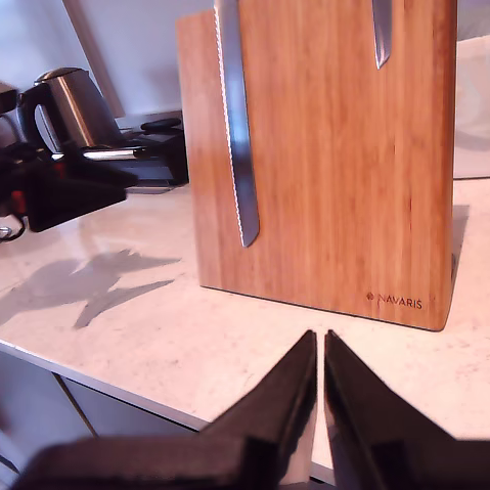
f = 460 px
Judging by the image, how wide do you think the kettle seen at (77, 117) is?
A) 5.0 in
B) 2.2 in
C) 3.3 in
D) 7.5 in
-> D
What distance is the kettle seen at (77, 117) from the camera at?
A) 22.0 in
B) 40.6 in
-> B
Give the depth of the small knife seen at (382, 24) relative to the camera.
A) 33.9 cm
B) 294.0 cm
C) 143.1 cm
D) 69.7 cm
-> A
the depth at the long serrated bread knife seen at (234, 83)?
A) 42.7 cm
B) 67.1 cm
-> A
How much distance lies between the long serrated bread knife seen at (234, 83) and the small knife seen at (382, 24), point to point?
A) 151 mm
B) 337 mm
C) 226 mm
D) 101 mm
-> A
